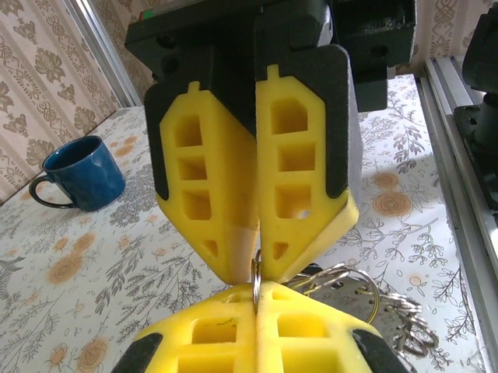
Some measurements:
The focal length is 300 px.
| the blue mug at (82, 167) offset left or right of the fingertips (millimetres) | 235 to the left |
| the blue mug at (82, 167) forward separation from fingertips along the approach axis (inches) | 12 |
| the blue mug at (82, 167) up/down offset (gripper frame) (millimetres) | 84 down |
